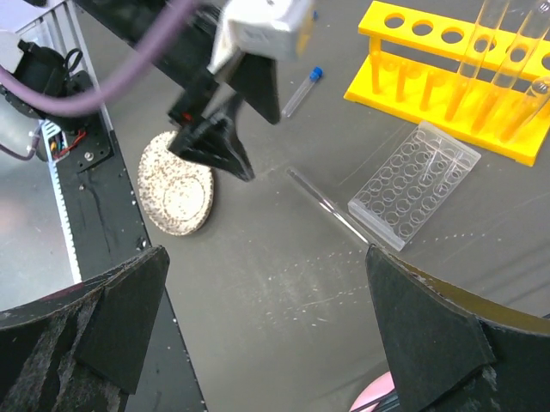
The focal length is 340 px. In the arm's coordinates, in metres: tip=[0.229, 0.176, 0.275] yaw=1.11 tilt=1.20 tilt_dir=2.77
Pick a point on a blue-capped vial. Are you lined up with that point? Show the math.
Blue-capped vial: pixel (301, 93)
Where the gripper would land if it went straight down: (322, 294)
Error right in the picture ≈ -0.017 m
Error up in the picture ≈ 0.276 m
Picture right, in the arm's axes = (cos(yaw), sin(yaw)) = (cos(1.11), sin(1.11)) = (0.445, 0.896)
Picture up, in the arm's axes = (-sin(yaw), cos(yaw)) = (-0.896, 0.445)
Move = error right · picture right + error up · picture up = -0.017 · (0.445, 0.896) + 0.276 · (-0.896, 0.445) = (-0.255, 0.108) m
New position = tip + move = (0.229, 0.176) + (-0.255, 0.108) = (-0.026, 0.284) m
Distance to move = √((-0.255)² + 0.108²) = 0.277 m
Lined up (within 0.02 m)? 0.277 ≥ 0.02, so no
